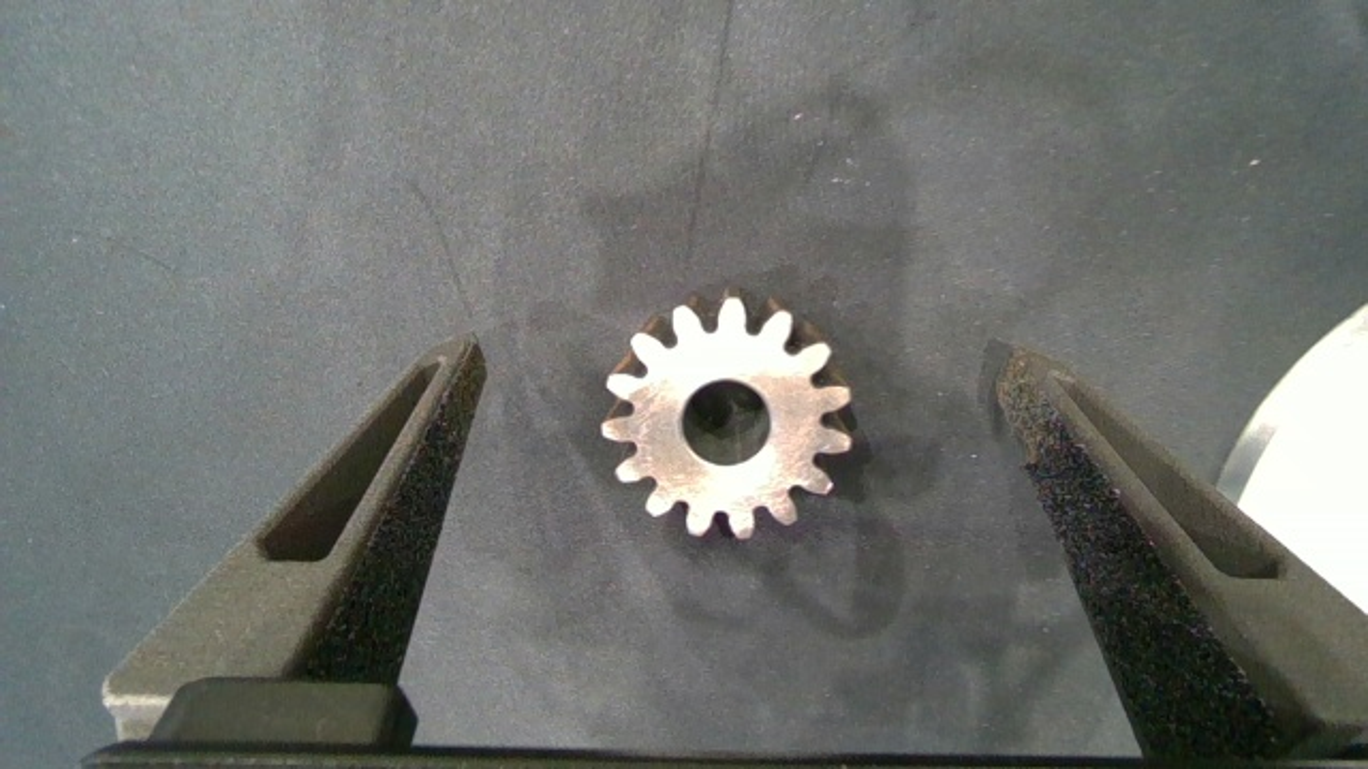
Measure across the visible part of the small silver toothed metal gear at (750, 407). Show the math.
True size ≈ 4.0 cm
Edges: (617, 467), (830, 372)
Apparent size = √((830 - 617)² + (467 - 372)²) = 233 px
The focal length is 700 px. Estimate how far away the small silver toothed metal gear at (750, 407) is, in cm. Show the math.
Depth = focal length × true size / apparent size = 700 × 4.0 / 233 = 12.0 cm
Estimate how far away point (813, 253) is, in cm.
13.3
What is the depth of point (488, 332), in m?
0.14
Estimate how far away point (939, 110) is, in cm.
12.6
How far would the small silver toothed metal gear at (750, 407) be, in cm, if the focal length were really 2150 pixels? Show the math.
Depth = focal length × true size / apparent size = 2150 × 4.0 / 233 = 36.9 cm
